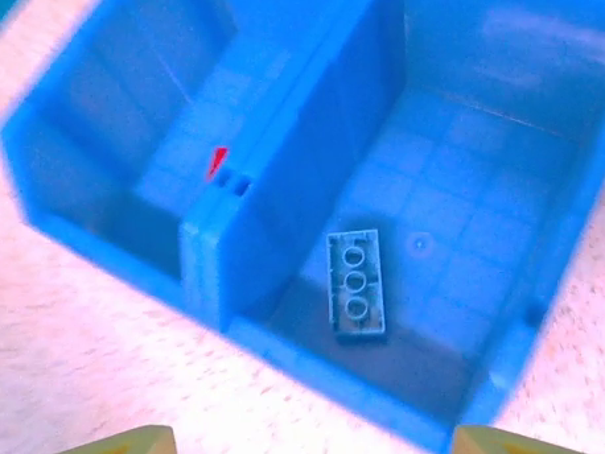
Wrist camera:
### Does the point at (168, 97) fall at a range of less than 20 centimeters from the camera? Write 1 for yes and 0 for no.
0

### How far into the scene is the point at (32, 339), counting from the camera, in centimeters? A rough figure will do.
37 centimeters

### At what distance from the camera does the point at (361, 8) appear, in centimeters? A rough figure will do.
28 centimeters

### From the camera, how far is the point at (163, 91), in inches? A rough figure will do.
15 inches

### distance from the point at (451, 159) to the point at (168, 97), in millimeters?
214 millimeters

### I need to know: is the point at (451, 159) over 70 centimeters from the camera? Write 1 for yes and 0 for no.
0

